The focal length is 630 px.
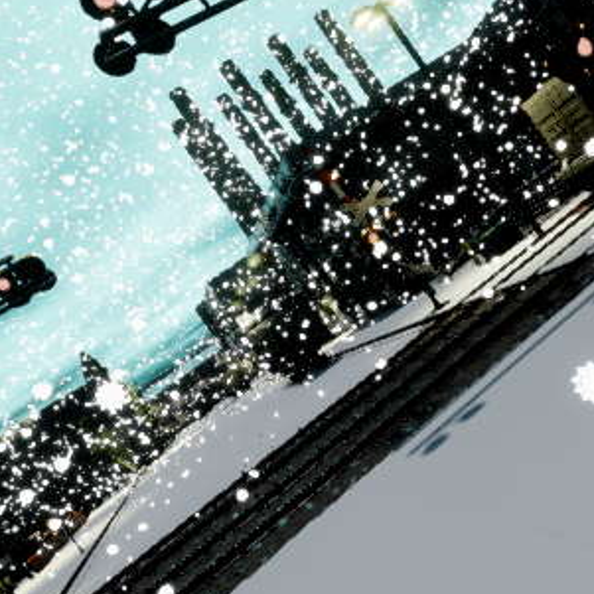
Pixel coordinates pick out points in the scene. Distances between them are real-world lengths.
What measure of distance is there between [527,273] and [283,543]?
9.99 m

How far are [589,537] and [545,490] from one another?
3.89 feet

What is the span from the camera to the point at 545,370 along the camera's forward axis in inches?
356

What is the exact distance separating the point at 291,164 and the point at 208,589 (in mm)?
27652

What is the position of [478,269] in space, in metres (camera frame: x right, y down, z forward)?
(7.67, -1.12, 25.69)

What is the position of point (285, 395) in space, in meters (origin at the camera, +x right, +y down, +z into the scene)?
(-0.52, 5.90, 37.44)

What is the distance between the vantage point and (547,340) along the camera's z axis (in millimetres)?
10400

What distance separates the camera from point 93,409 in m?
77.1

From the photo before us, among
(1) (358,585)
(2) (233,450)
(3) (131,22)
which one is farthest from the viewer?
(2) (233,450)

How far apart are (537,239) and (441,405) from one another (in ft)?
37.7

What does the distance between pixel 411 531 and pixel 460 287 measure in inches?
710

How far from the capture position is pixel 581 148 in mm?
20411

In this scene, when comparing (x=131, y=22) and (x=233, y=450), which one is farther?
(x=233, y=450)

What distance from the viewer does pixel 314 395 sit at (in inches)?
1061

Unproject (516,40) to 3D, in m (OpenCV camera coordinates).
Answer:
(13.73, -15.86, 38.43)

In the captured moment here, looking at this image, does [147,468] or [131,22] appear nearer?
[131,22]

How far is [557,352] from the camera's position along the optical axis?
9432 millimetres

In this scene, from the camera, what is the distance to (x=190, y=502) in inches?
903

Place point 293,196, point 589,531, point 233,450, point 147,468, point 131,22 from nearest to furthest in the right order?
point 589,531 < point 131,22 < point 233,450 < point 293,196 < point 147,468

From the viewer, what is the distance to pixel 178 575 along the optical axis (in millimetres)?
12615

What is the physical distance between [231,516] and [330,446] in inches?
128

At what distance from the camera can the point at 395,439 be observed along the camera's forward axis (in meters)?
11.2
